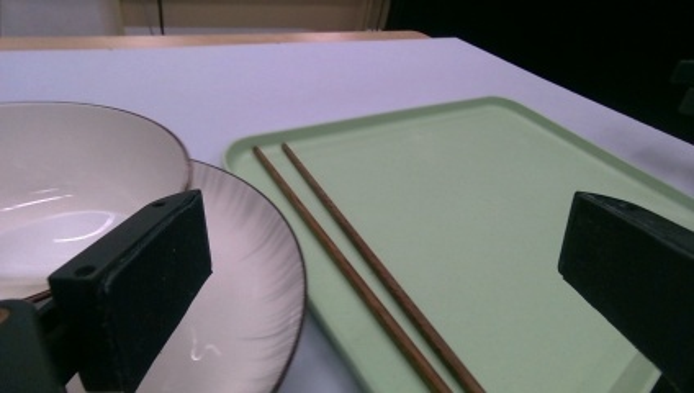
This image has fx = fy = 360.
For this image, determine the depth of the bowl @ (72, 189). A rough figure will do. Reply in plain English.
About 0.17 m.

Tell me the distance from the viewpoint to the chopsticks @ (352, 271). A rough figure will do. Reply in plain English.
It's 0.20 m away.

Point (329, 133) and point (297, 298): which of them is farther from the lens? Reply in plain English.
Point (329, 133) is the more distant one.

